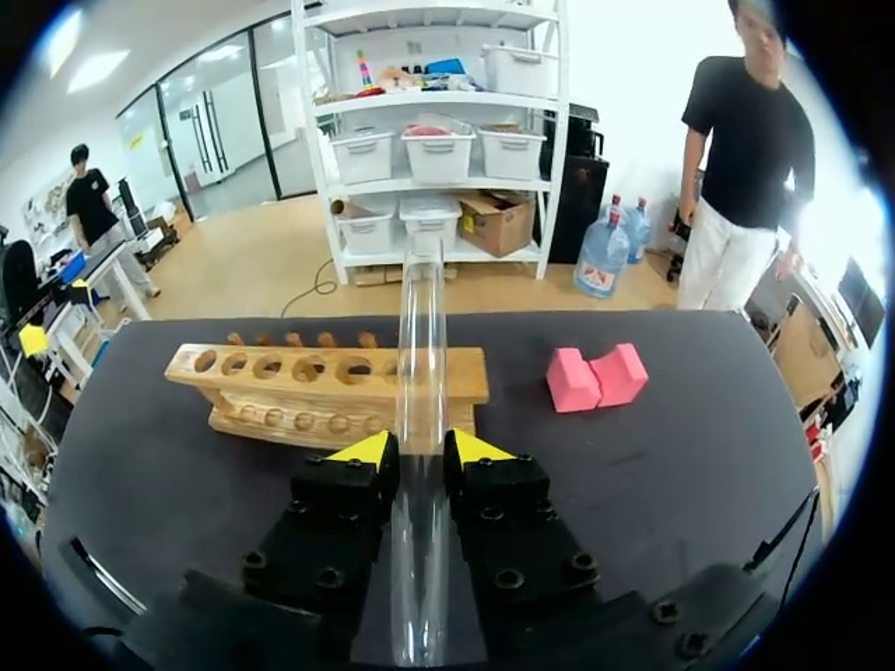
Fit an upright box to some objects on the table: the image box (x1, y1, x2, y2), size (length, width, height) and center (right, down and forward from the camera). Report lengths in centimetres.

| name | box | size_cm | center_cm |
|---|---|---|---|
| pink foam block | [547, 348, 601, 412] | [4.0, 3.8, 3.9] | [10.9, 4.2, 23.7] |

